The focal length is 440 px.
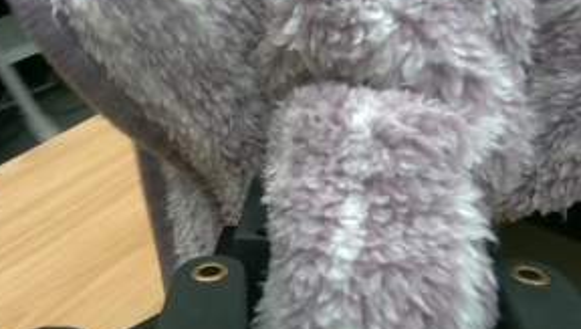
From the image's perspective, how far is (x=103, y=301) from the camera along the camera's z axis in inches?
10.38

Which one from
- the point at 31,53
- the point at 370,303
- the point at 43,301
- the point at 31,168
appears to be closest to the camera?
the point at 370,303

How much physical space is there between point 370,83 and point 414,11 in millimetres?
15

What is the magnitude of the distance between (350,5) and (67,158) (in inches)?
14.36

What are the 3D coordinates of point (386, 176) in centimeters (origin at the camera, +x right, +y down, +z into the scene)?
(1.6, 0.2, 7.2)

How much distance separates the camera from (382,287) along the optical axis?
0.07 metres

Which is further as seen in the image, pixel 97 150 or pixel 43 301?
pixel 97 150

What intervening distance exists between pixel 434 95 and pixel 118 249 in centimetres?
26.8

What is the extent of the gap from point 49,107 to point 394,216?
193.3 cm

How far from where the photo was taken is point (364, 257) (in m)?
0.07

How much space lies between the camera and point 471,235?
7.0 centimetres

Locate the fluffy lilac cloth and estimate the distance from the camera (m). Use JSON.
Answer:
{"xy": [378, 188], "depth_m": 0.072}

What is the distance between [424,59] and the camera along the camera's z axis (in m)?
0.08

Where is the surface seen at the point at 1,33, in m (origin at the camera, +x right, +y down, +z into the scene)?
(-0.951, -0.430, 1.471)

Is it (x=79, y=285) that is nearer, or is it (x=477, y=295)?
(x=477, y=295)

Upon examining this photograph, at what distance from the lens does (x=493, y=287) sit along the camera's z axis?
2.73 inches

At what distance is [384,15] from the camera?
0.255 ft

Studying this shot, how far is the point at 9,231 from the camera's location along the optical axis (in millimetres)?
322
